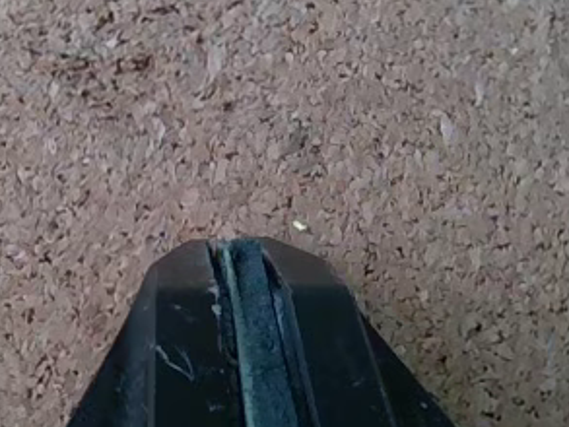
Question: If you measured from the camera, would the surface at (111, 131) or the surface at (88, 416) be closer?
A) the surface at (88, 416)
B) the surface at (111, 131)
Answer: A

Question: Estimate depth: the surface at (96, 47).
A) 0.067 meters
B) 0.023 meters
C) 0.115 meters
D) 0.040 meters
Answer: C

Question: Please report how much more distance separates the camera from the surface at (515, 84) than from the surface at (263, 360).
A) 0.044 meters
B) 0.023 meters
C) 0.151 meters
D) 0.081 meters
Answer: A

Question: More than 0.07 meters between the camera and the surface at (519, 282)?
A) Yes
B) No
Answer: A

